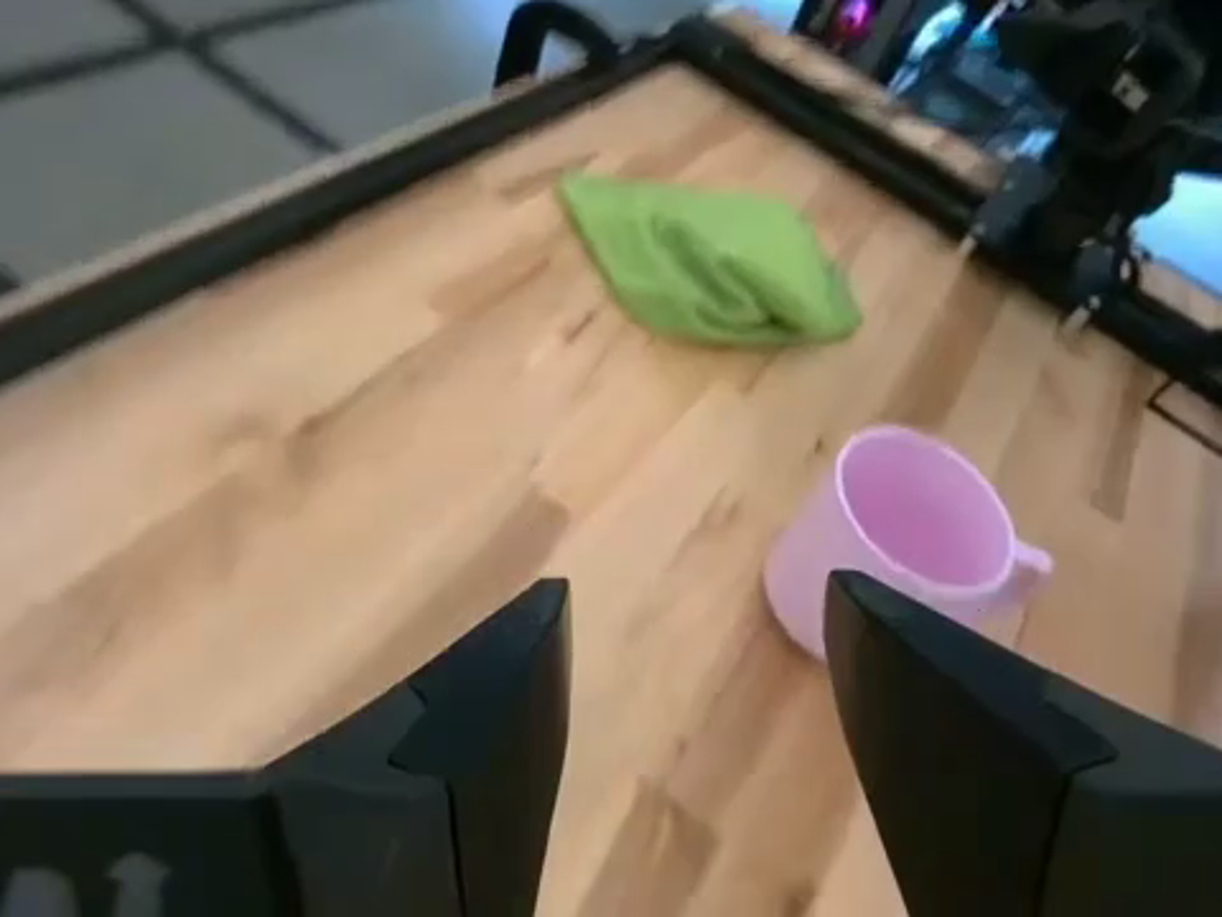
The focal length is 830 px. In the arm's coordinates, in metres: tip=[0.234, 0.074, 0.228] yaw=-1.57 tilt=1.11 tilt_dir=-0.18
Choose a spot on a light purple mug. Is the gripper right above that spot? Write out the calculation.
Light purple mug: pixel (917, 541)
Where the gripper would land: below the picture
Gap right in the picture ≈ 0.197 m
Gap up in the picture ≈ 0.177 m
Picture right, in the arm's axes = (cos(yaw), sin(yaw)) = (cos(-1.57), sin(-1.57)) = (0.001, -1.000)
Picture up, in the arm's axes = (-sin(yaw), cos(yaw)) = (1.000, 0.001)
Move = gap right * picture right + gap up * picture up = 0.197 * (0.001, -1.000) + 0.177 * (1.000, 0.001) = (0.177, -0.197) m
Target = tip + move = (0.234, 0.074) + (0.177, -0.197) = (0.411, -0.123) m
Distance to move = sqrt(0.177^2 + (-0.197)^2) = 0.265 m
Lined up (within 0.02 m)? 0.265 >= 0.02, so no
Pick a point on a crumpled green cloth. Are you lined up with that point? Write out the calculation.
Crumpled green cloth: pixel (711, 255)
Where the gripper would land: below the picture
Gap right in the picture ≈ 0.103 m
Gap up in the picture ≈ 0.360 m
Picture right, in the arm's axes = (cos(yaw), sin(yaw)) = (cos(-1.57), sin(-1.57)) = (0.001, -1.000)
Picture up, in the arm's axes = (-sin(yaw), cos(yaw)) = (1.000, 0.001)
Move = gap right * picture right + gap up * picture up = 0.103 * (0.001, -1.000) + 0.360 * (1.000, 0.001) = (0.360, -0.103) m
Target = tip + move = (0.234, 0.074) + (0.360, -0.103) = (0.594, -0.029) m
Distance to move = sqrt(0.360^2 + (-0.103)^2) = 0.374 m
Lined up (within 0.02 m)? 0.374 >= 0.02, so no
